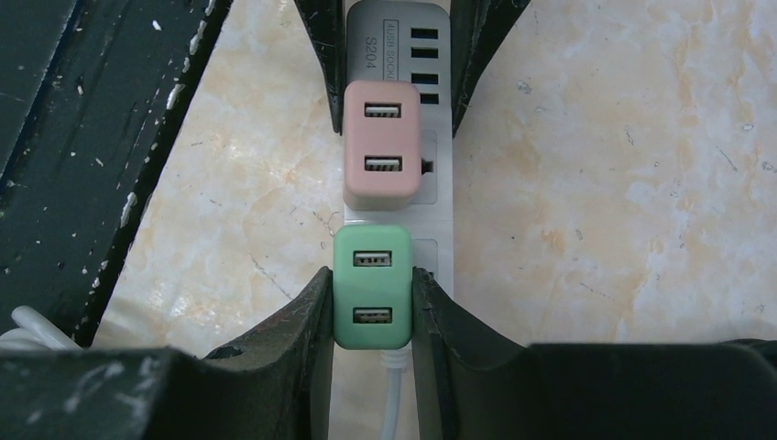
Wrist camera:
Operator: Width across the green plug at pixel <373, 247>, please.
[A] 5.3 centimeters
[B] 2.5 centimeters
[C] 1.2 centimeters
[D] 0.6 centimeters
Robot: B
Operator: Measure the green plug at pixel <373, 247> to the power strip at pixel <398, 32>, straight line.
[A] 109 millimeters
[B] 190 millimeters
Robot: A
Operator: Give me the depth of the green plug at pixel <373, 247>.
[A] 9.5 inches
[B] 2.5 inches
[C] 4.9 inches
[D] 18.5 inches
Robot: C
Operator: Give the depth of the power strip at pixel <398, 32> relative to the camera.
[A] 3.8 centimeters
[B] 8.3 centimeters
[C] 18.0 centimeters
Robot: C
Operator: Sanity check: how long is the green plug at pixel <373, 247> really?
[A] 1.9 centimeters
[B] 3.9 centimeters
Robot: B
